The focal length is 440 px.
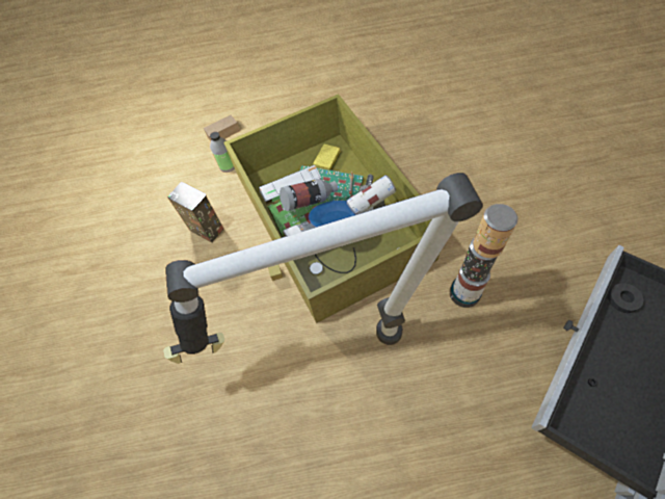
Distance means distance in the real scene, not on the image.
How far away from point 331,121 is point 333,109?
0.153 ft

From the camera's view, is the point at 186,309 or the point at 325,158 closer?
the point at 186,309

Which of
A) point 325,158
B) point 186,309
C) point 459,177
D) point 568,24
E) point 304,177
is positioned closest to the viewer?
point 459,177

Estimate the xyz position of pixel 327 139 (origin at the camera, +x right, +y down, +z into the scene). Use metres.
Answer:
(-0.016, -0.386, 1.544)

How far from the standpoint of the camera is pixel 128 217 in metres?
1.449

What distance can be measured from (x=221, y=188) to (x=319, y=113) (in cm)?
41.0

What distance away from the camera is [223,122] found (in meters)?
1.572

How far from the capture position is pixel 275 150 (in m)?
1.464

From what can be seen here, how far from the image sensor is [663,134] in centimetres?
144.5

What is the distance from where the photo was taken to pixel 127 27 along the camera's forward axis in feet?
6.538

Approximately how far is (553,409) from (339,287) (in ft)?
1.756

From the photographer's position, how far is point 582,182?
4.514 feet

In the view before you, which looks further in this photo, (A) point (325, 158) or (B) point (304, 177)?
(A) point (325, 158)

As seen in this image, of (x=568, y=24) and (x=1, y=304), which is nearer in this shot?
(x=1, y=304)

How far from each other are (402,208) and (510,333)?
0.649 m

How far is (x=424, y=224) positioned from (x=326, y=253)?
0.989ft

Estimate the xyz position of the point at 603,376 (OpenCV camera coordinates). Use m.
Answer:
(0.611, 0.287, 0.990)

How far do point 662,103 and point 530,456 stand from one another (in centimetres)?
129.6

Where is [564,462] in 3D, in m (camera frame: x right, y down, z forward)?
(0.529, 0.484, 1.000)

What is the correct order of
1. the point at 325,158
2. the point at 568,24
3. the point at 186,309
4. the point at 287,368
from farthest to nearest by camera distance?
the point at 568,24, the point at 325,158, the point at 287,368, the point at 186,309

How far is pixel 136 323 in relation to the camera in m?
1.256

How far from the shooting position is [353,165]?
147.9 centimetres

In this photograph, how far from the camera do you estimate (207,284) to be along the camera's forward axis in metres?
0.770
